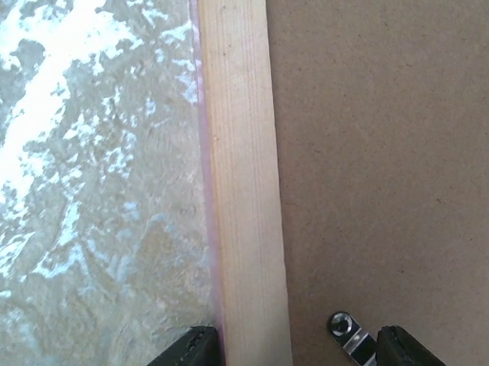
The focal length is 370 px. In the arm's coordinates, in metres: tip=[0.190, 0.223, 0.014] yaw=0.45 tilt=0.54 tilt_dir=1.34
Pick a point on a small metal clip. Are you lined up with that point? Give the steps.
Small metal clip: pixel (356, 341)
Spot straight below the gripper: (289, 340)
Error right in the picture ≈ 0.020 m
Error up in the picture ≈ -0.002 m
Picture right, in the arm's axes = (cos(yaw), sin(yaw)) = (cos(0.45), sin(0.45)) = (0.900, 0.435)
Picture up, in the arm's axes = (-sin(yaw), cos(yaw)) = (-0.435, 0.900)
Move = error right × picture right + error up × picture up = 0.020 × (0.900, 0.435) + (-0.002) × (-0.435, 0.900) = (0.019, 0.007) m
Goal = tip + move = (0.190, 0.223) + (0.019, 0.007) = (0.209, 0.230) m
Distance to move = √(0.019² + 0.007²) = 0.02025 m
Lined up (within 0.02 m)? 0.02025 ≥ 0.02, so no
